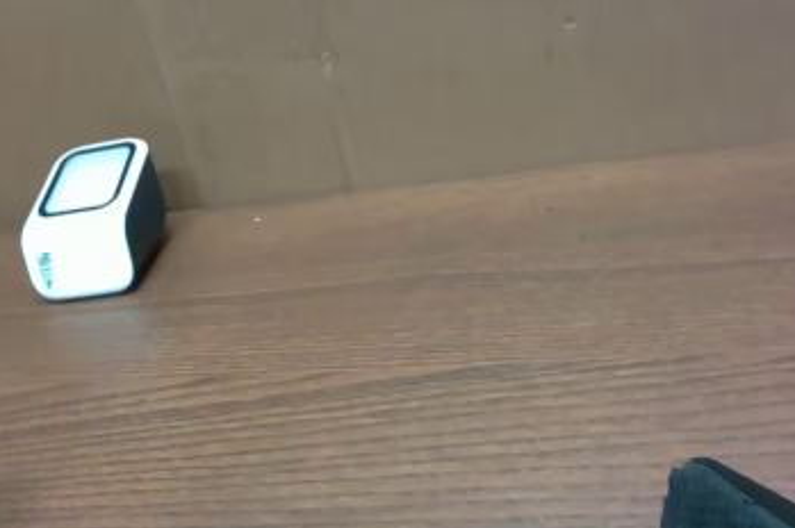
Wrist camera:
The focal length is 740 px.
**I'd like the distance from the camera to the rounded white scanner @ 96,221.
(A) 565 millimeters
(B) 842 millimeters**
(A)

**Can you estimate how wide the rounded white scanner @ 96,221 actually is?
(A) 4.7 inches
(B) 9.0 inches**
(A)

